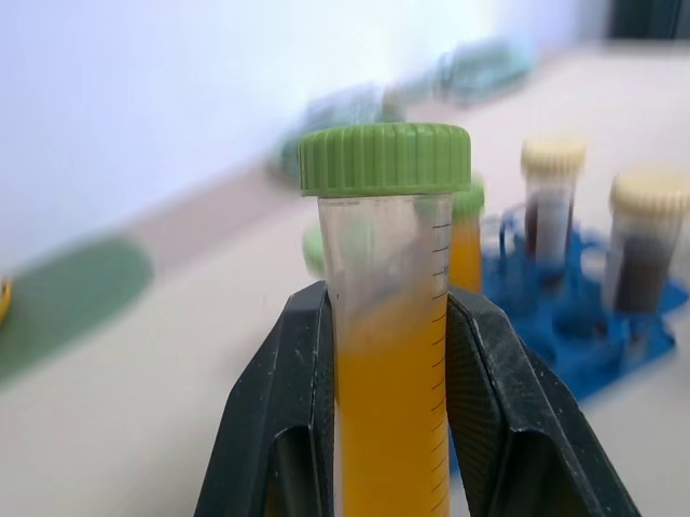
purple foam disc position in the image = not in view
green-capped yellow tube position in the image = [390, 354]
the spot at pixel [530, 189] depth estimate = 247 mm
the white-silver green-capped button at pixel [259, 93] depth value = white-silver green-capped button not visible
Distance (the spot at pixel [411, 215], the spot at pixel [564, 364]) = 179 mm
